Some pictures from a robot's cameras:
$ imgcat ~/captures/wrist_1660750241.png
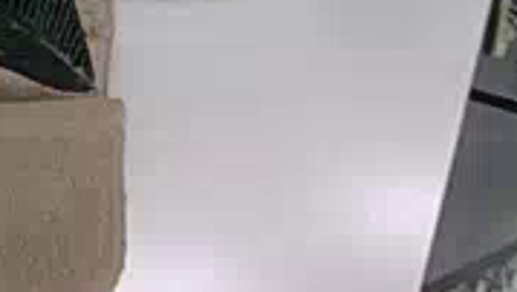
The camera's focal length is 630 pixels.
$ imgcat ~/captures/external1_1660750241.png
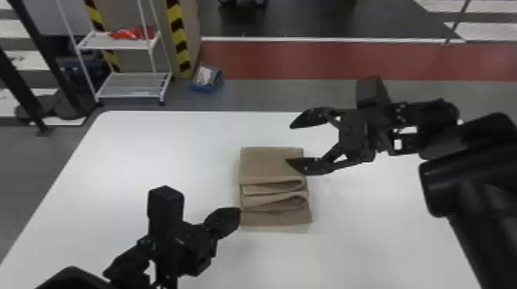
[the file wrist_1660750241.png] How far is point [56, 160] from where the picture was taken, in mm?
345 mm

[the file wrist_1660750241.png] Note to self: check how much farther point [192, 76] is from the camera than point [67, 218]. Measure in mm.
83 mm

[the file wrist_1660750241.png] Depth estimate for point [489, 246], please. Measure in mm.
3170 mm

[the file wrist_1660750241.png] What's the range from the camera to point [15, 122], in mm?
321 mm

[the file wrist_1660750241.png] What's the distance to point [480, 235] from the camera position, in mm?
3039 mm

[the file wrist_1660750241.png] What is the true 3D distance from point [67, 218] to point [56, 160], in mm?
35 mm

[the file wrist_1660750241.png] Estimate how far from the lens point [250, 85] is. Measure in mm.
480 mm

